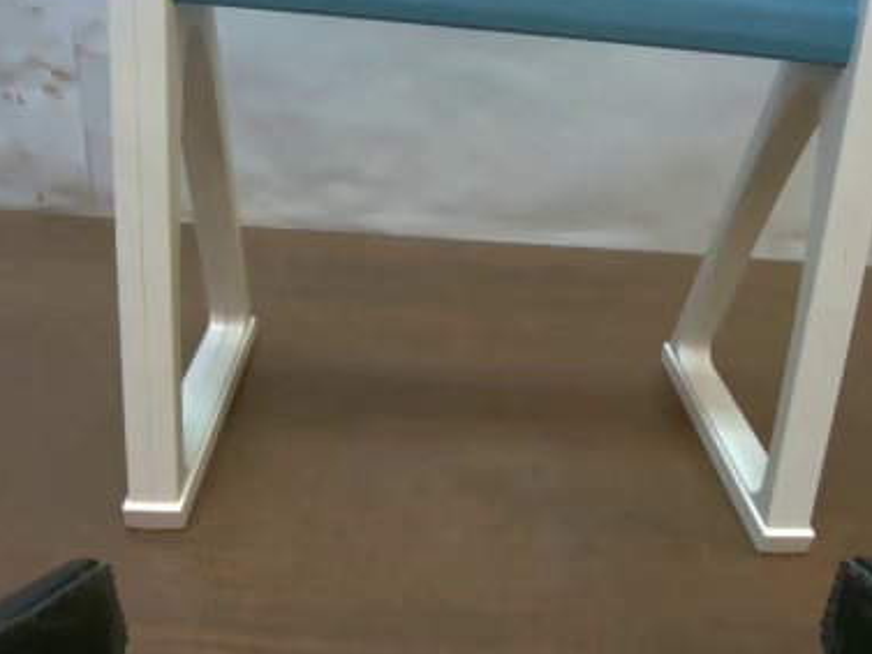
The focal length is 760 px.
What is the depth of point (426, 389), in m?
0.444
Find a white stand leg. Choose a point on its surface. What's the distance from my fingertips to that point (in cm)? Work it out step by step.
Where the fingertips would meet: pixel (473, 569), depth ≈ 9.9 cm
White stand leg: pixel (165, 45), depth ≈ 27.2 cm
Forward = object depth - fingertip depth = 27.2 - 9.9 = 17.3 cm
Right of the fingertips ≈ -11.1 cm
Down from the fingertips ≈ -13.6 cm
Straight-line distance = √(forward² + right² + down²) = √(17.3² + (-11.1)² + (-13.6)²) = 24.6 cm
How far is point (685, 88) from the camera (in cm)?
59.9
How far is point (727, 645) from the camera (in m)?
0.306
